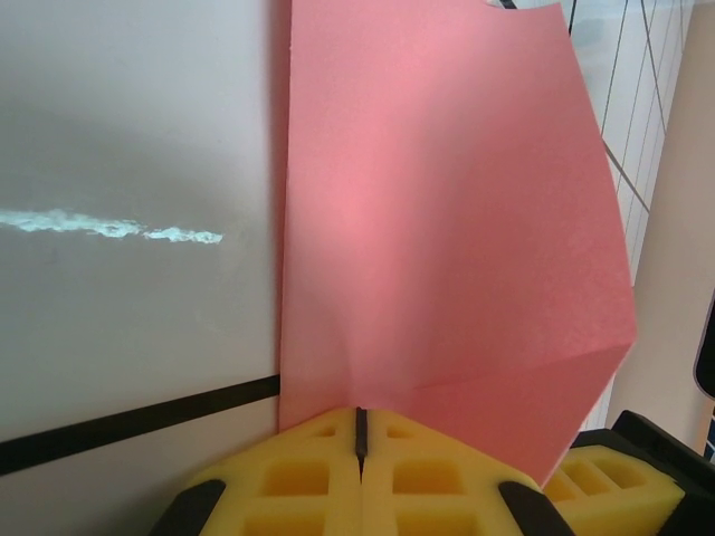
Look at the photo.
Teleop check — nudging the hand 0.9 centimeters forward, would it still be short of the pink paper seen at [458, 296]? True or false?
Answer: true
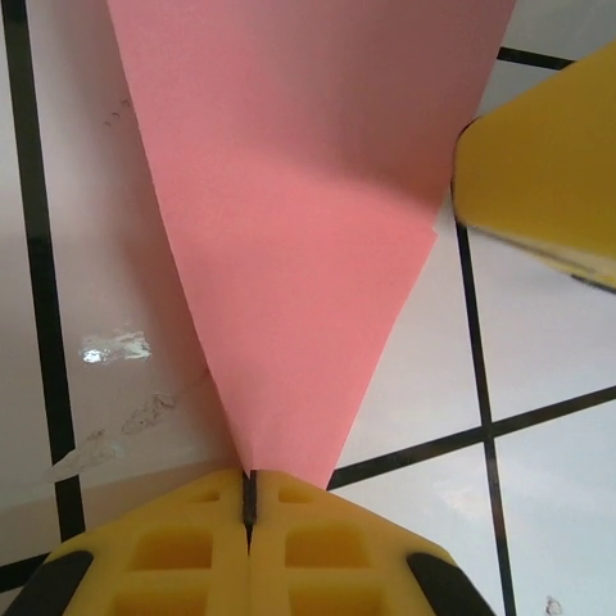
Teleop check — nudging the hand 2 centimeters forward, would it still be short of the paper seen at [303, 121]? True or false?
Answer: true
